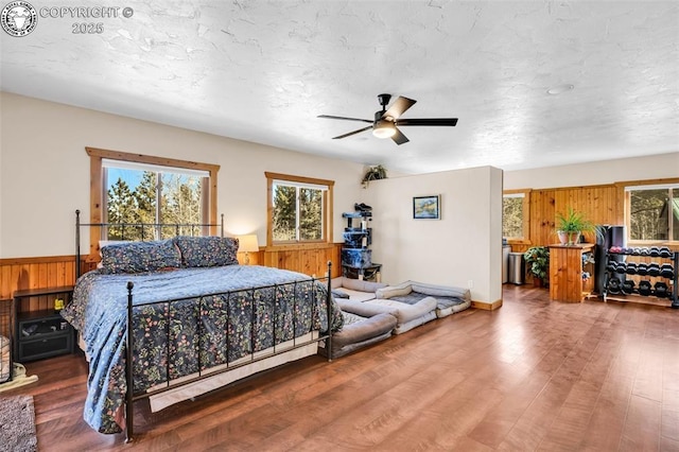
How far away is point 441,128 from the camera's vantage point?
15.9ft

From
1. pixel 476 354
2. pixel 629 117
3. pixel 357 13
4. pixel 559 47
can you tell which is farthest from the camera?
pixel 629 117

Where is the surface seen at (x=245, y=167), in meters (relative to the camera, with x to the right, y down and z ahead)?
(-1.56, -0.98, 5.50)

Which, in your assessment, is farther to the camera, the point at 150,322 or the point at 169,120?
the point at 169,120

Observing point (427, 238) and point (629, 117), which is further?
point (427, 238)

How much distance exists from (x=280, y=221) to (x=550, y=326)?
449 centimetres

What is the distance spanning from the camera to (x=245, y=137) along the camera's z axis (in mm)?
5258

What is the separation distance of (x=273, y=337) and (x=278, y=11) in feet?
8.26

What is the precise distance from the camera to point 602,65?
2896mm

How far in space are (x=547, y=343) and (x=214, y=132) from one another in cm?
521

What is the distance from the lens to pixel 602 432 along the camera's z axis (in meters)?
2.20

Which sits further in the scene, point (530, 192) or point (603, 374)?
point (530, 192)

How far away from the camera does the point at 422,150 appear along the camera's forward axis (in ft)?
20.4

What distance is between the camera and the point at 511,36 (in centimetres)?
248

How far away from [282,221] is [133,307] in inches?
158

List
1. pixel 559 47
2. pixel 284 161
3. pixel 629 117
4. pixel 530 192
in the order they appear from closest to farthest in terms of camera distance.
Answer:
pixel 559 47, pixel 629 117, pixel 284 161, pixel 530 192

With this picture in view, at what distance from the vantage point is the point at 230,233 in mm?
5270

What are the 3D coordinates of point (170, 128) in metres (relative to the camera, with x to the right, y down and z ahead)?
(-2.38, -1.37, 4.66)

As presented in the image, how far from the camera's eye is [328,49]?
2662 millimetres

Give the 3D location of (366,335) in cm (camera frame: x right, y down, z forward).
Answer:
(30, 122, 367)

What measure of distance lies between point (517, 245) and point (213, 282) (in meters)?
7.68

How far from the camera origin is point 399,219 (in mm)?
6762

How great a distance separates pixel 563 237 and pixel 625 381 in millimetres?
3892
